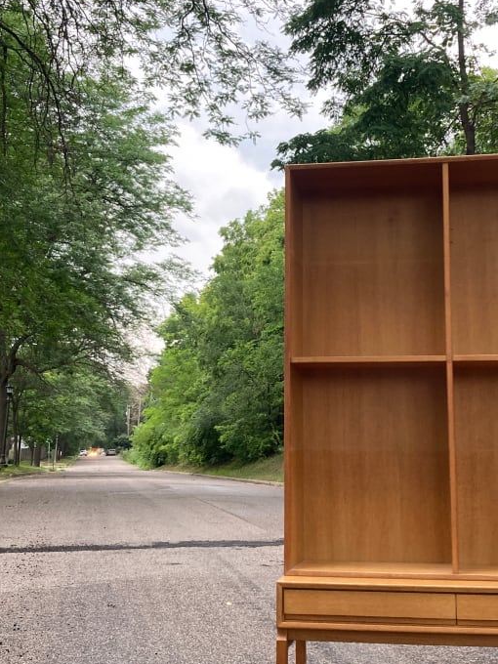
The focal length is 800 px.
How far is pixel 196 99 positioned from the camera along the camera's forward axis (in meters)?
12.5

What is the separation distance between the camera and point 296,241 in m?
4.02

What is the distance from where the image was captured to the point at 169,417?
4771cm

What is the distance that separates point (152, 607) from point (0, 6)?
31.7 ft

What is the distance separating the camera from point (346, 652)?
4565mm

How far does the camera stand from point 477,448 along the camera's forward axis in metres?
3.74

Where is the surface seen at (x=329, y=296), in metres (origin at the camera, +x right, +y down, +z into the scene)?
(0.42, -0.19, 4.09)

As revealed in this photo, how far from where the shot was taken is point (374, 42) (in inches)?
660

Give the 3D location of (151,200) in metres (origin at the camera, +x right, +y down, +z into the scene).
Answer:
(-2.55, -3.48, 21.17)

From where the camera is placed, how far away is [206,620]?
5.14m

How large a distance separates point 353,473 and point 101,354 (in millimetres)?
23634

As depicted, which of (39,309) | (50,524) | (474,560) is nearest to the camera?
(474,560)

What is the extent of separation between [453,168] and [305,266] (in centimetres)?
89

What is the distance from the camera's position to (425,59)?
51.7 ft

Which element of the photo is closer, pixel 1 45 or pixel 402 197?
pixel 402 197

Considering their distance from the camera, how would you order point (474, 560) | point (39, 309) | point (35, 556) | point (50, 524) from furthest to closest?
1. point (39, 309)
2. point (50, 524)
3. point (35, 556)
4. point (474, 560)

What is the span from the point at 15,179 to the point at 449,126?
10693 mm

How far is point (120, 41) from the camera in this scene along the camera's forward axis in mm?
11883

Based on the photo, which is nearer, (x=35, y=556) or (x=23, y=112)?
(x=35, y=556)

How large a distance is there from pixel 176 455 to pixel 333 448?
1838 inches

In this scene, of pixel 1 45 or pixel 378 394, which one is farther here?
pixel 1 45

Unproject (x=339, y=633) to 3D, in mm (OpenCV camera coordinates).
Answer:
(385, 1273, 3390)

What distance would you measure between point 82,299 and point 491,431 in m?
14.5
